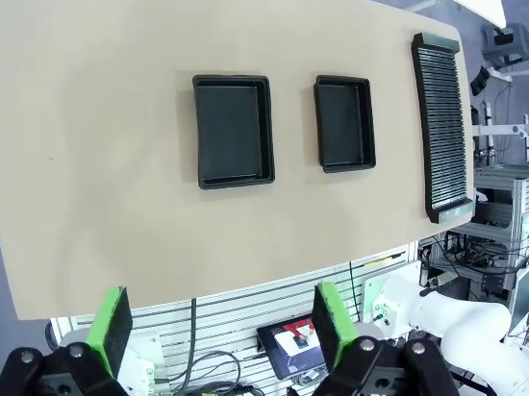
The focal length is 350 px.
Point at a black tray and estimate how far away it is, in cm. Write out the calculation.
Position in the image: (233, 104)
Endpoints: (230, 76), (236, 185)
Size in the image = sqrt((236 - 230)^2 + (185 - 76)^2) = 109 px
Physical size ≈ 18.9 cm
Distance = focal length * physical size / size in the image = 350 * 18.9 / 109 = 60.7 cm
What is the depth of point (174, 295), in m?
0.600
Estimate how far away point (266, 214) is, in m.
0.643
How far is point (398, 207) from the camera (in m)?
0.755
